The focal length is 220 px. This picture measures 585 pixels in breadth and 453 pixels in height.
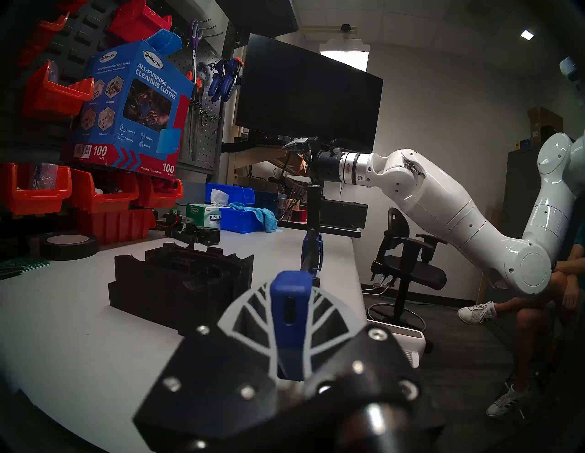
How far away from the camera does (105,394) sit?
0.11m

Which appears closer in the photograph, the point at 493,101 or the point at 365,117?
the point at 365,117

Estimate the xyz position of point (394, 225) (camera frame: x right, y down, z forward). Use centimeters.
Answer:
(78.6, -1.8, 165.4)

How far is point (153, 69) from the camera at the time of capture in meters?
0.36

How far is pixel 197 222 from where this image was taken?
29.82 inches

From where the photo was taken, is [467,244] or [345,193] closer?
[467,244]

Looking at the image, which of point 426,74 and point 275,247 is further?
point 426,74

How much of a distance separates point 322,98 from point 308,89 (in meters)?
0.07

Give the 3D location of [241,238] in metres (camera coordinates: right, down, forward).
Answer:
(-0.147, 0.034, 0.652)

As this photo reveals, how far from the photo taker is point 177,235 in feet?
1.83

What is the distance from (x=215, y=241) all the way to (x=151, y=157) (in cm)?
23.9

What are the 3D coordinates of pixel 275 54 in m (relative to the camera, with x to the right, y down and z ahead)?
(-0.062, -0.652, 0.760)

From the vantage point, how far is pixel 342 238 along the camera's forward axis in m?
0.89

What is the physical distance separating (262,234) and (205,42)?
795 mm

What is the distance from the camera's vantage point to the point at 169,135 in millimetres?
451

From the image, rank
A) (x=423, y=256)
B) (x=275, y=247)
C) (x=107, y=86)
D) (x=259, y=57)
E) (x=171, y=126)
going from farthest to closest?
1. (x=423, y=256)
2. (x=259, y=57)
3. (x=275, y=247)
4. (x=171, y=126)
5. (x=107, y=86)

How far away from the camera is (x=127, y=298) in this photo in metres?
0.21

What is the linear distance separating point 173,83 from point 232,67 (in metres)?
0.49

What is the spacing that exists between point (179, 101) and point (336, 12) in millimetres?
2608

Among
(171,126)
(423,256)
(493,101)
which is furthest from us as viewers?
(493,101)

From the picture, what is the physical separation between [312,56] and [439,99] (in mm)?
2332

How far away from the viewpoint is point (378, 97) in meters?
0.94

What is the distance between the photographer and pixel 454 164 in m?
2.30
